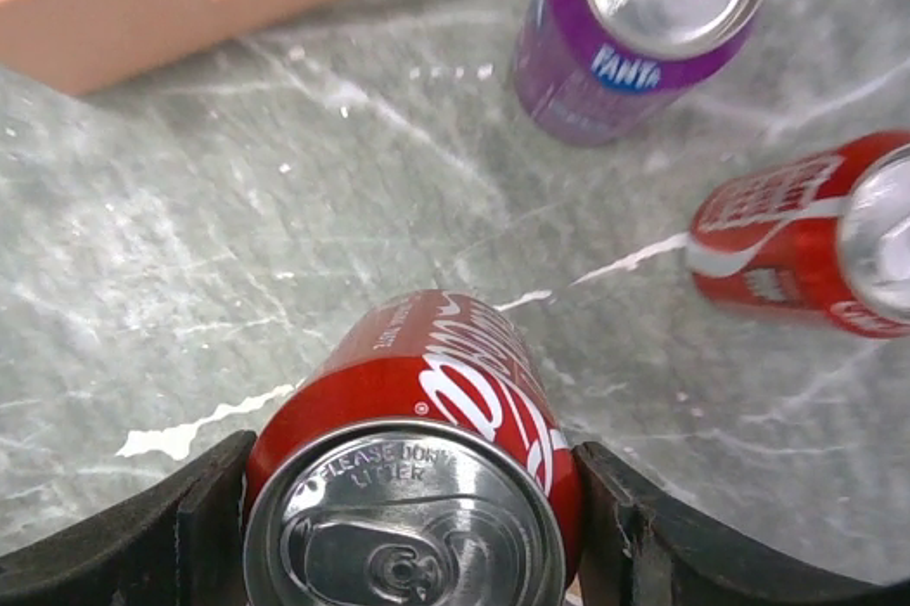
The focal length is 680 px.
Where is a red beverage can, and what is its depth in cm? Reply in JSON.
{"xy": [860, 238], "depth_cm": 19.9}
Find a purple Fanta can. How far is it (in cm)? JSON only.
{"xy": [621, 33], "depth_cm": 18.9}
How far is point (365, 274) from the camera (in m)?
0.309
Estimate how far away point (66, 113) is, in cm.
29.6
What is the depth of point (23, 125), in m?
0.296
